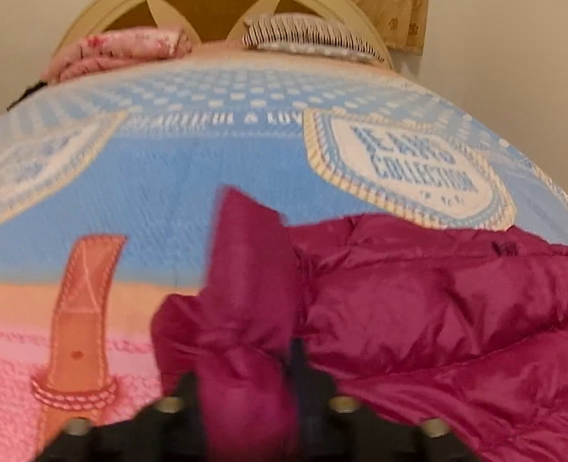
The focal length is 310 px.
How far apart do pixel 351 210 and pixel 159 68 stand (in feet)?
2.76

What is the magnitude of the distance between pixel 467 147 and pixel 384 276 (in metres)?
0.51

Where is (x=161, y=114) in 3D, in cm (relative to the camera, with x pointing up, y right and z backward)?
(19.5, -19.4, -44.5)

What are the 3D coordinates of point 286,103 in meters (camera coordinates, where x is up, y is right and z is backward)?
(0.236, 0.008, -0.529)

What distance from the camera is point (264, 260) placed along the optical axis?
0.461 ft

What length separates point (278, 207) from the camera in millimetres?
270

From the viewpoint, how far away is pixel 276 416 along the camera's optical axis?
8.4cm

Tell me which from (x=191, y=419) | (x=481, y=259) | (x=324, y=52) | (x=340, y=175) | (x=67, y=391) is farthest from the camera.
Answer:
(x=324, y=52)

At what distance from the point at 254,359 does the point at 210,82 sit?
0.68 metres

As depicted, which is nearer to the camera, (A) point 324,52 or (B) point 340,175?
(B) point 340,175

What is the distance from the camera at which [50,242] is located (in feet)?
0.68

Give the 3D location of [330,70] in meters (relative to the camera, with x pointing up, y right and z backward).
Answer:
(0.534, 0.161, -0.901)

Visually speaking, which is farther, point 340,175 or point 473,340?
point 340,175

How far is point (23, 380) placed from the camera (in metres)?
0.12

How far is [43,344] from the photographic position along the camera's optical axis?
0.14 metres

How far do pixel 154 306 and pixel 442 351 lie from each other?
0.17m

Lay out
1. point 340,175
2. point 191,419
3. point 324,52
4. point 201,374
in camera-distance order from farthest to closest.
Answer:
point 324,52 → point 340,175 → point 201,374 → point 191,419

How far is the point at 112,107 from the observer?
48.9cm

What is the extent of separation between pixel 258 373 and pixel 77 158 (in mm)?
374

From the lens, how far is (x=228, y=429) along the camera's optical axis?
0.08m

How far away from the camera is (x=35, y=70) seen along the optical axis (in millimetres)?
1122

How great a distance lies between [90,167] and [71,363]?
25.3cm

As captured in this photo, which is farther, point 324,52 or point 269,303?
point 324,52
